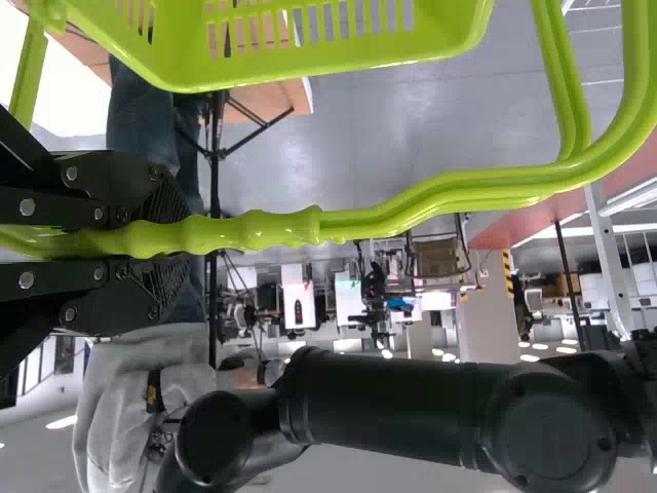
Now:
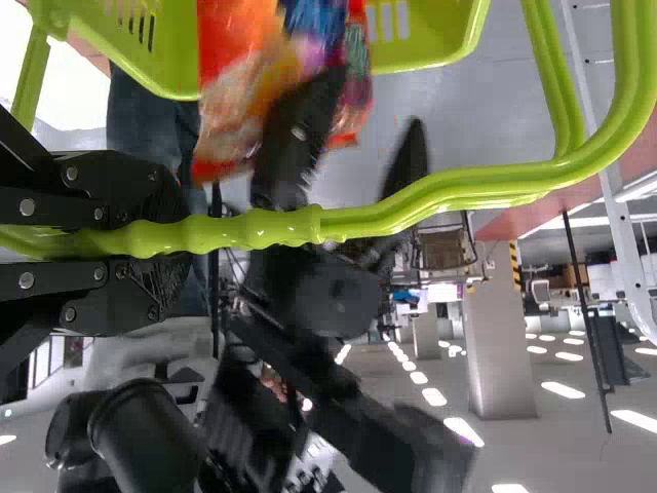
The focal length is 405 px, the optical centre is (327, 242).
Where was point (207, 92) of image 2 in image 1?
moved
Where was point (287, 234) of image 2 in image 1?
moved
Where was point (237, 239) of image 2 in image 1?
moved
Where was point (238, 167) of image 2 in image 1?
moved
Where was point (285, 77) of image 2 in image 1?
moved
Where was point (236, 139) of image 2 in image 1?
moved
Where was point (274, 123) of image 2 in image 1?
moved
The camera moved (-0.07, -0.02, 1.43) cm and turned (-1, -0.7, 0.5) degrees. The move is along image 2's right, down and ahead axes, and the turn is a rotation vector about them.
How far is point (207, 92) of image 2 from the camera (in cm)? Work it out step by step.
Match in image 1: it moved, so can't triangulate
Estimated depth ≈ 21.3 cm
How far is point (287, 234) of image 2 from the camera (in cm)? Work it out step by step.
Match in image 1: it moved, so can't triangulate
Estimated depth ≈ 15.3 cm
